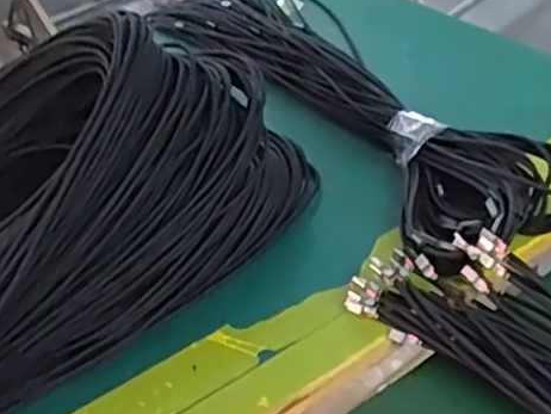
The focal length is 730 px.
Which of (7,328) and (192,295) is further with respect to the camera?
(192,295)

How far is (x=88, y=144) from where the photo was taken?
48.5cm

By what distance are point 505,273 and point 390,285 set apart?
7.9cm

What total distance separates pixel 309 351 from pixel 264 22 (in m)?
0.449

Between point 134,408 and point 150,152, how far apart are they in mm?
173

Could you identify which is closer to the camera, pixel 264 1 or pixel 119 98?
pixel 119 98

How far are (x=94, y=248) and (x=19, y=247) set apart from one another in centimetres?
4.8

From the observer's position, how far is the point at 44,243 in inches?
18.41

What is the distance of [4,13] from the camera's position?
7.762 ft

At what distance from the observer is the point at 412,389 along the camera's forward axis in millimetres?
485

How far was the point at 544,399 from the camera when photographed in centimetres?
45.5

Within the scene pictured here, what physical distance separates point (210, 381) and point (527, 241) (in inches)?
10.40

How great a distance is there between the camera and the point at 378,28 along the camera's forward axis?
2.972 ft

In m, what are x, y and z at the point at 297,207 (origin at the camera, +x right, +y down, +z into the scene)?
(0.018, 0.000, 0.605)

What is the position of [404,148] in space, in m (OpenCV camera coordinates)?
(0.112, -0.051, 0.632)

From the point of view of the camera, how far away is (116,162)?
1.608ft

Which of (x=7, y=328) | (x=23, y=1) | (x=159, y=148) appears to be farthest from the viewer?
(x=23, y=1)

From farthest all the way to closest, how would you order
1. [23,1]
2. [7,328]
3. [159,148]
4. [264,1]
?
[23,1], [264,1], [159,148], [7,328]

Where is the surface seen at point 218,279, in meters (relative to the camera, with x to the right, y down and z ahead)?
(-0.043, 0.055, 0.545)

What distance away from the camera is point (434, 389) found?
47.8 centimetres

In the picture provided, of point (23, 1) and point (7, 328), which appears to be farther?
point (23, 1)

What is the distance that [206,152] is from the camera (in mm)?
526

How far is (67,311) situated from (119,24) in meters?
0.218
